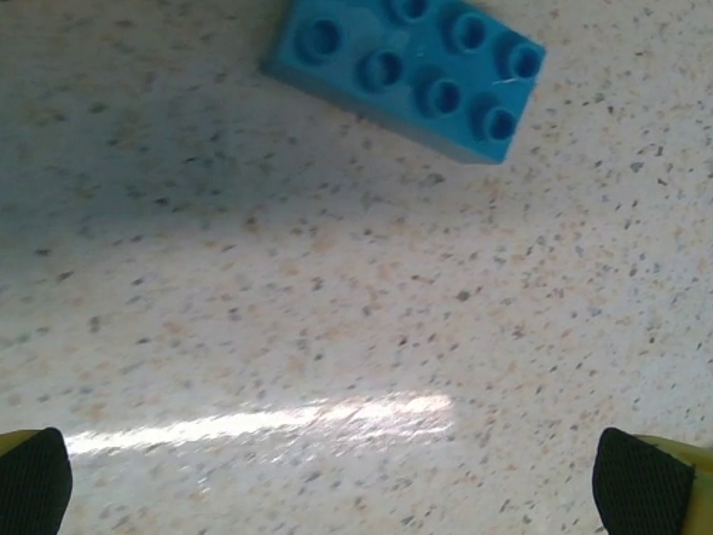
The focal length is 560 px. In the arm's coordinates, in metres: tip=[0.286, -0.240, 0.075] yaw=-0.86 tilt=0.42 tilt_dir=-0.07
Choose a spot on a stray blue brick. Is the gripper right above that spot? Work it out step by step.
Stray blue brick: at (403, 46)
Spot straight below the gripper: (263, 343)
Error right in the image ≈ 0.031 m
Error up in the image ≈ 0.076 m
Image right, in the arm's axes = (cos(yaw), sin(yaw)) = (cos(-0.86), sin(-0.86)) = (0.652, -0.758)
Image up, in the arm's axes = (-sin(yaw), cos(yaw)) = (0.758, 0.652)
Move = error right × image right + error up × image up = 0.031 × (0.652, -0.758) + 0.076 × (0.758, 0.652) = (0.078, 0.026) m
Goal = tip + move = (0.286, -0.240) + (0.078, 0.026) = (0.364, -0.214) m
Length of the move = √(0.078² + 0.026²) = 0.082 m
Lined up (within 0.02 m)? 0.082 ≥ 0.02, so no
